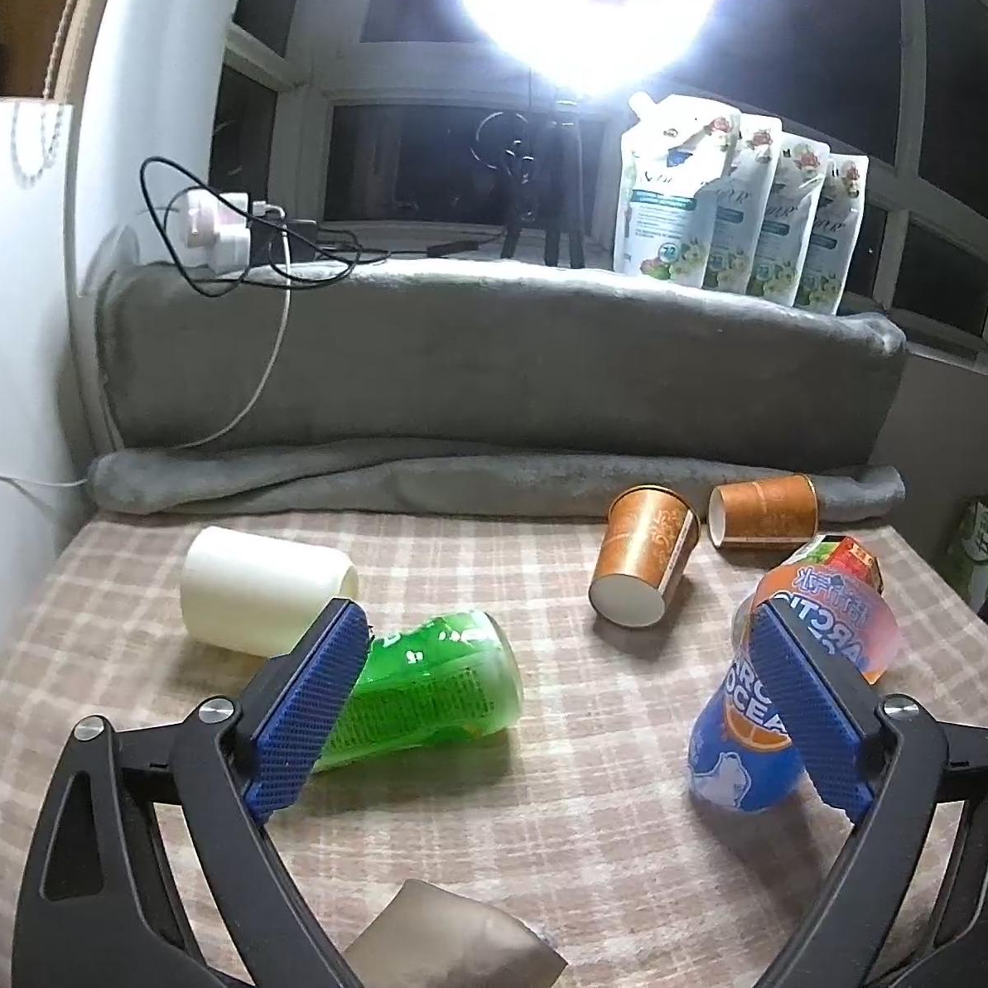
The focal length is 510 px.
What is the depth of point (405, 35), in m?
0.786
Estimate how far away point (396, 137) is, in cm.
94.1
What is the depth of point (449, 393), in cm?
42.0
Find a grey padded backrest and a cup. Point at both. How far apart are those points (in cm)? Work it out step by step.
Grey padded backrest: at (510, 354), depth ≈ 41.4 cm
Cup: at (653, 530), depth ≈ 33.6 cm
Difference in the image plane ≈ 16.9 cm
Depth difference = 41.4 - 33.6 = 7.8 cm
Straight-line distance = sqrt(difference in the image plane^2 + depth difference^2) = sqrt(16.9^2 + 7.8^2) = 18.6 cm
